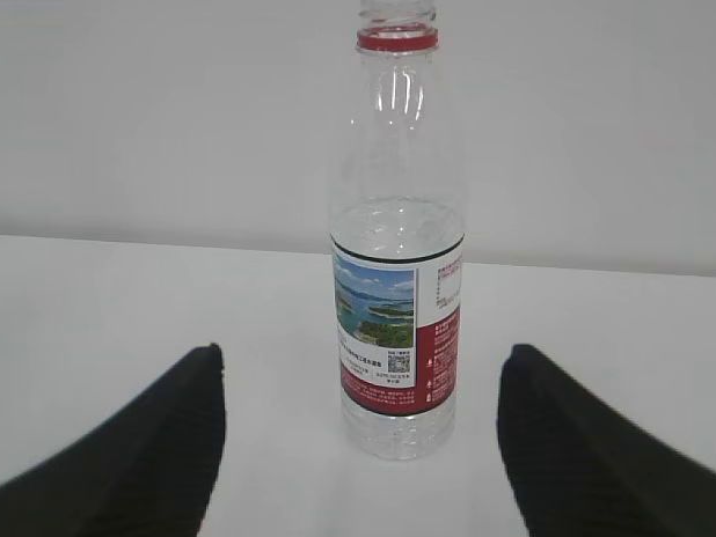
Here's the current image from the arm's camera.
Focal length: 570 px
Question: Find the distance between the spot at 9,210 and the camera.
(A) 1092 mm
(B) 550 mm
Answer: B

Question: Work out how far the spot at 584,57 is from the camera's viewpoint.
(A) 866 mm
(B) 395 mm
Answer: B

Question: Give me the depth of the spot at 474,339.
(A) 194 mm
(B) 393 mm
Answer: B

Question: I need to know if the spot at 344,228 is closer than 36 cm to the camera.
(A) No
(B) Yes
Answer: B

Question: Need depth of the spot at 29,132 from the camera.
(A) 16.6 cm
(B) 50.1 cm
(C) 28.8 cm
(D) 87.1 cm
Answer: B

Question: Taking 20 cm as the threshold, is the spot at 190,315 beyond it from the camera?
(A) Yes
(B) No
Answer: A

